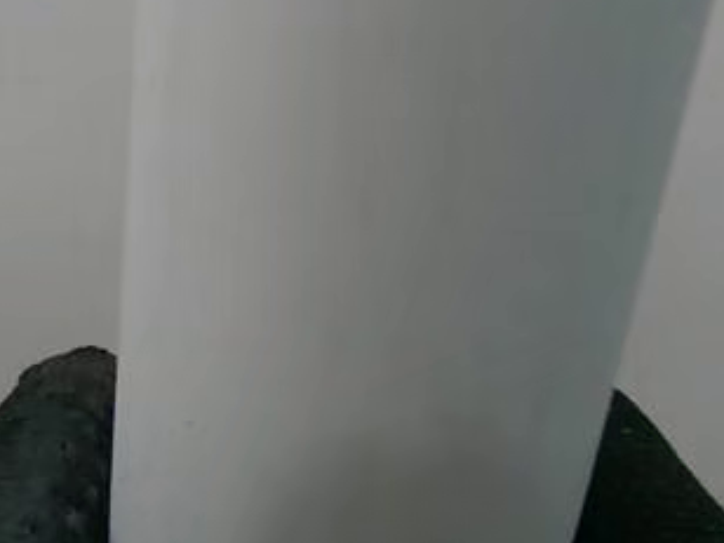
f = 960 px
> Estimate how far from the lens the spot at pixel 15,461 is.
2.6 in or so.
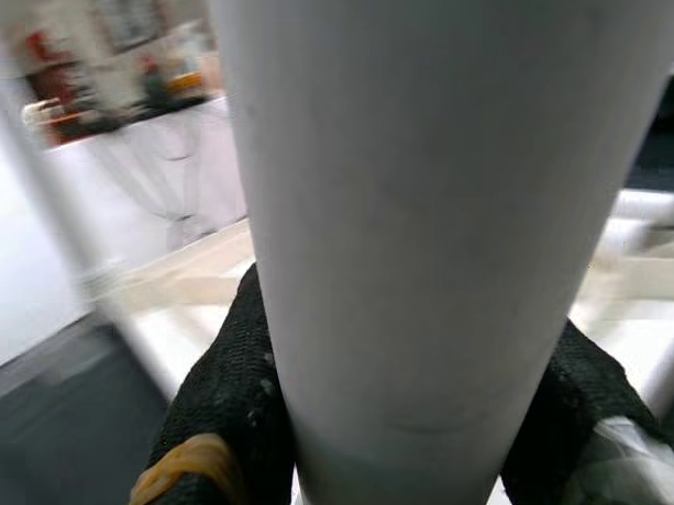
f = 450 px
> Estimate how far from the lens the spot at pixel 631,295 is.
12.9 in or so.
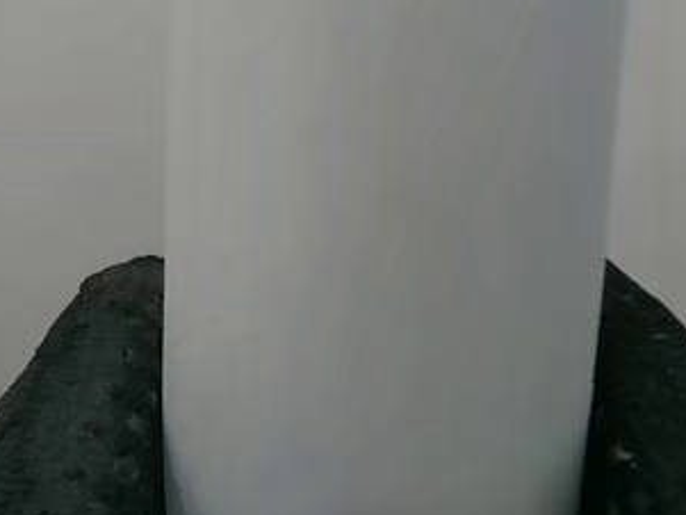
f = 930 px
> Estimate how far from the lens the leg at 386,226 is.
2.3 in or so.
